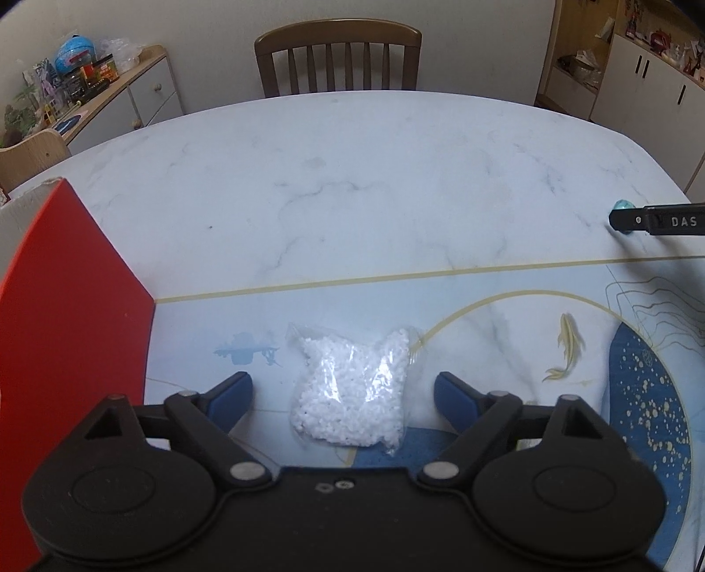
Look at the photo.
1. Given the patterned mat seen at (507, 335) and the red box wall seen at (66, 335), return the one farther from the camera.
The patterned mat
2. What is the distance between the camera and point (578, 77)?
157.4 cm
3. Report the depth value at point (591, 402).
14.4 cm
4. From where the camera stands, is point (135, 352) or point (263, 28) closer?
Point (135, 352)
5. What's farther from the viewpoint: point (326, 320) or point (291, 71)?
Point (291, 71)
